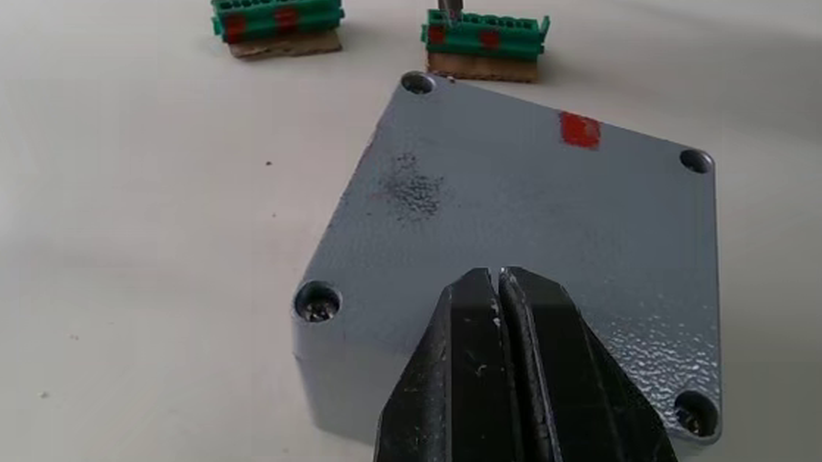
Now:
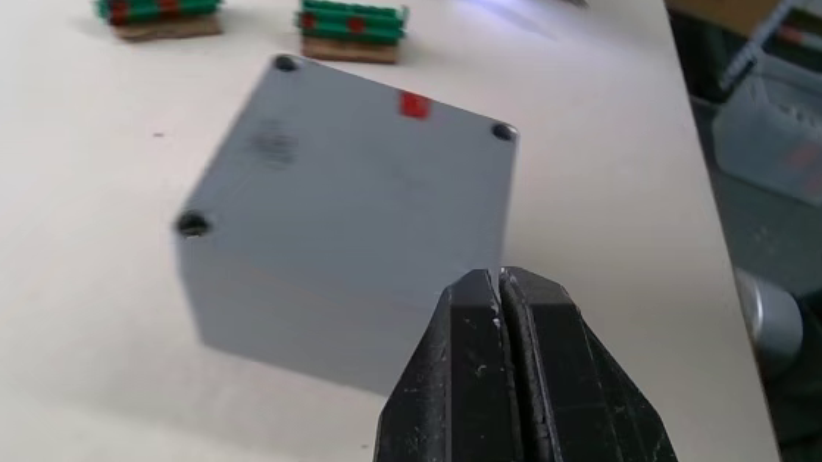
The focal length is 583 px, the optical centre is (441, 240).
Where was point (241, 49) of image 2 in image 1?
[363, 67]
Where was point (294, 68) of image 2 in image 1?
[428, 89]
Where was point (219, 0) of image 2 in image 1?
[342, 14]
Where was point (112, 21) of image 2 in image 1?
[226, 38]
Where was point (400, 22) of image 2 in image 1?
[541, 35]
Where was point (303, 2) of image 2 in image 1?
[430, 13]
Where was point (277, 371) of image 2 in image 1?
out of view
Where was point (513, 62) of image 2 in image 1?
[672, 81]
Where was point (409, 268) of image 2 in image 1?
hidden
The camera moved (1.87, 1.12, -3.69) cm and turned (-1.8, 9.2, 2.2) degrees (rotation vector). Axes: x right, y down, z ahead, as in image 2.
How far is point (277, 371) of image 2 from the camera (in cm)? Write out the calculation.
Same point in image 1: out of view, so can't triangulate
Estimated depth: about 17.7 cm
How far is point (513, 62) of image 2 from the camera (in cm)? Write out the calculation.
Same point in image 1: (672, 81)
Lens distortion: small
Without the rotation = (672, 81) rotated by (1.8, -9.2, -2.2) degrees = (565, 63)
Parallax in x = 565 - 513 = 52 px
Pixels from centre = 565 - 441 = 124 px
Depth = (focal length * move right - pixels from centre * move ahead) / parallax = (583 * 1.87 - 124 * (-3.69)) / 52 = (1090.21 - (-457.56)) / 52 = 1547.77 / 52 = 29.8 cm
